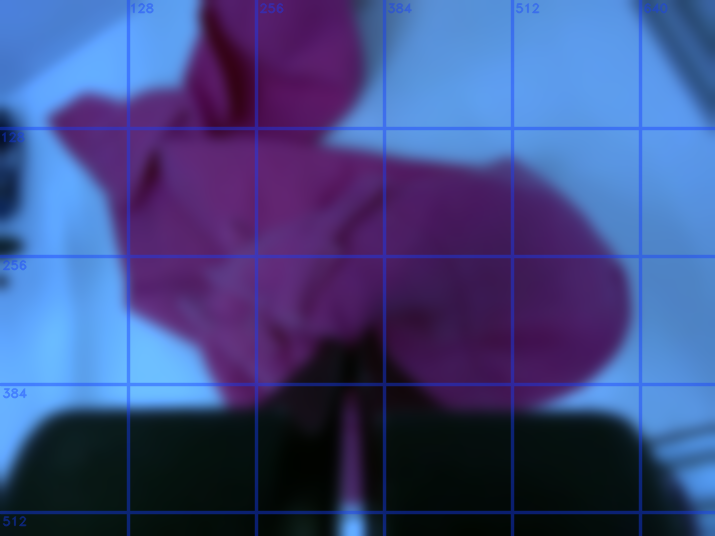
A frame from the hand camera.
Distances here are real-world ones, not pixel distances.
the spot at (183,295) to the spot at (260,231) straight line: 11.2 cm
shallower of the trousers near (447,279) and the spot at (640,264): the trousers near (447,279)
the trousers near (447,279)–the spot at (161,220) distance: 46.5 cm
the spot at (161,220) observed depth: 51.9 cm
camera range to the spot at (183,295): 47.3 cm
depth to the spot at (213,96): 46.8 cm
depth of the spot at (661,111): 35.8 cm
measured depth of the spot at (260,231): 45.7 cm
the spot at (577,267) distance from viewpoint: 16.5 cm
